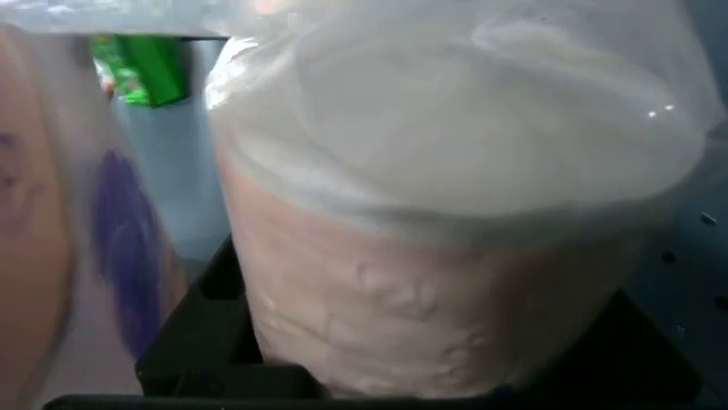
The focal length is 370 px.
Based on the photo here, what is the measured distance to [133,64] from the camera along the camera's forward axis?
374mm

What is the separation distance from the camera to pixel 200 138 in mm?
344

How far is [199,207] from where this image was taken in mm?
280

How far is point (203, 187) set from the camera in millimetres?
294

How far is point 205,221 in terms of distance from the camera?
0.890 feet

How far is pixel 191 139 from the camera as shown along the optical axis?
0.344 metres

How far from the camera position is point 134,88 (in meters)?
0.388

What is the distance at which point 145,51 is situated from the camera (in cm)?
37.3

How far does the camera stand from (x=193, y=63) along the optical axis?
42.4 centimetres
